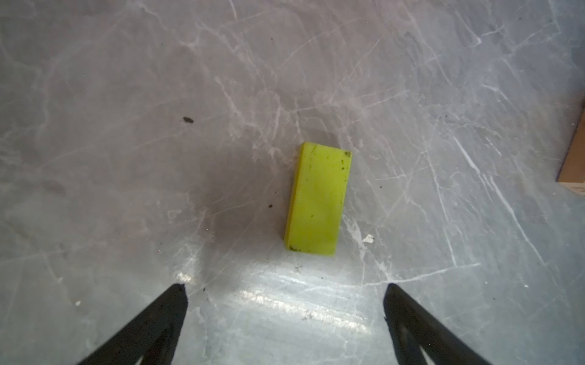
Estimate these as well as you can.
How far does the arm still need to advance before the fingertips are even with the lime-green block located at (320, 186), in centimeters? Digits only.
4.4
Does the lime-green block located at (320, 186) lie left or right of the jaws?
right
